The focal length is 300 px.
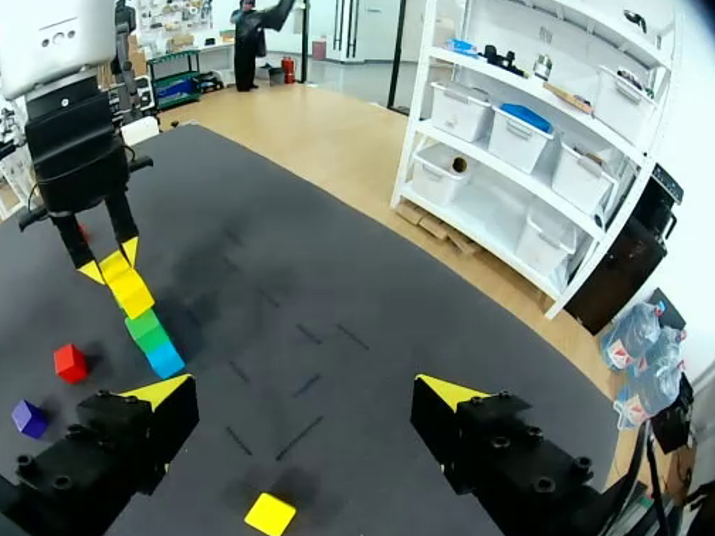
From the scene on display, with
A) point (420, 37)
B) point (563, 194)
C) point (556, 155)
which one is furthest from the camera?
point (420, 37)

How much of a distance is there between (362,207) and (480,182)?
2.521 ft

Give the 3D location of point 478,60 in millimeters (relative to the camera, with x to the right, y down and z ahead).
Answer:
(582, -925, 1033)

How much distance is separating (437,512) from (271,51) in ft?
16.132

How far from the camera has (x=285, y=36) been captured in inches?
126.29

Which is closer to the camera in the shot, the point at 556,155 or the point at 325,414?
the point at 325,414

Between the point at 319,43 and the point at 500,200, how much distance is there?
3.330m

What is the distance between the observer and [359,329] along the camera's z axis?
12.93 inches

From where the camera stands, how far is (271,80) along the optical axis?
3.333 metres

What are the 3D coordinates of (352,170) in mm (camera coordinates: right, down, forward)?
(-23, -670, 2001)

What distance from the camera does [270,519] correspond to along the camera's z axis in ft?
0.519

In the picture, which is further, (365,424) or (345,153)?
(345,153)

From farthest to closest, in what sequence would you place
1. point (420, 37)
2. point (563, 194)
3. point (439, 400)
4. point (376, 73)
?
point (376, 73) → point (420, 37) → point (563, 194) → point (439, 400)

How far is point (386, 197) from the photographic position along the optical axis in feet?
6.018

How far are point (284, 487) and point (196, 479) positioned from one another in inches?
3.14

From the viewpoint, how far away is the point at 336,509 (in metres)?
0.195

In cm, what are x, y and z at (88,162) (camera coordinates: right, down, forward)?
(-18.5, -7.8, 13.8)

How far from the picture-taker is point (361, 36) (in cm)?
295.3

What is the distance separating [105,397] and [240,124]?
2883 mm

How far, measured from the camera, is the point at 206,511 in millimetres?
168

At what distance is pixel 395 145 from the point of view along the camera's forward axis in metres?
2.409

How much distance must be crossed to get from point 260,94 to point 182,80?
100.6cm

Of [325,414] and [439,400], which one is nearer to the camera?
[439,400]
